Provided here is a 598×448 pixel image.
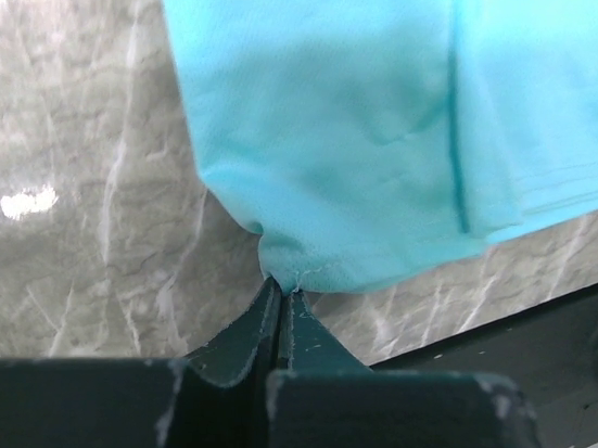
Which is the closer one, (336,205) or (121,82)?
(121,82)

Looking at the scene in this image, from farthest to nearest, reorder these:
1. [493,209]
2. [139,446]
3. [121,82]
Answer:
[493,209] → [121,82] → [139,446]

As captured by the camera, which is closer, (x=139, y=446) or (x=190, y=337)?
(x=139, y=446)

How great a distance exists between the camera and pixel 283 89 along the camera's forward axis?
0.136 m

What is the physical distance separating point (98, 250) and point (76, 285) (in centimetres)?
1.4

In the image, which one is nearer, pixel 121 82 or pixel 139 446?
pixel 139 446

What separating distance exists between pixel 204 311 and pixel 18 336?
0.060m

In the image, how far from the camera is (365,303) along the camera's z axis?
178 mm

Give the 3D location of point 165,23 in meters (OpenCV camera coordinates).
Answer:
(-0.038, -0.057, 0.121)

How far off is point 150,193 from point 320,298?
77mm

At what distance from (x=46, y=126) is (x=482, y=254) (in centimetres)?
17.4

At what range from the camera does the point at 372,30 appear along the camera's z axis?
0.456 ft

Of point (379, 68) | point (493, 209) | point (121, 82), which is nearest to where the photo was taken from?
point (121, 82)

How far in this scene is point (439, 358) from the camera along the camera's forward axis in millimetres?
202

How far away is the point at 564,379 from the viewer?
24.1 cm

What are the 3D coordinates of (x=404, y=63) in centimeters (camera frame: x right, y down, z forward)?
(3.6, -5.5, 14.5)

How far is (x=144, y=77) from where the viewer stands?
0.124m

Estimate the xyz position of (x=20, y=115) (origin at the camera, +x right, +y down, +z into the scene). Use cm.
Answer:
(-7.7, -3.0, 11.8)

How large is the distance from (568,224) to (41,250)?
0.724 feet

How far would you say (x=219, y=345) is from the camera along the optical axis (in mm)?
87

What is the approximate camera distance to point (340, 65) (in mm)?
140

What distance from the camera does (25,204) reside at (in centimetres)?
12.5

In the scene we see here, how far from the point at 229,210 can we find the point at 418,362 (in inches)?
4.76
